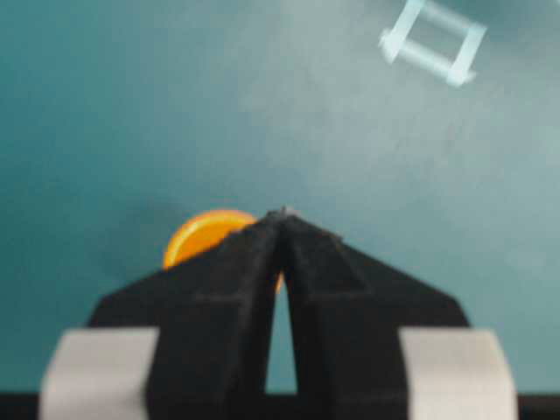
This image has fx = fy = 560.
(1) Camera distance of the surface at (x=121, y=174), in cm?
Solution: Depth: 37.3 cm.
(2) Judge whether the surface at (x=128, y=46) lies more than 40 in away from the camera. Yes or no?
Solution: No.
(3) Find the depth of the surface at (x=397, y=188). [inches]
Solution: Roughly 15.8 in from the viewpoint.
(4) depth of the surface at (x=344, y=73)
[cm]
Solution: Roughly 42.7 cm.
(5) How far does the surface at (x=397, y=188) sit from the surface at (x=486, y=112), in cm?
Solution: I'd say 10.4 cm.
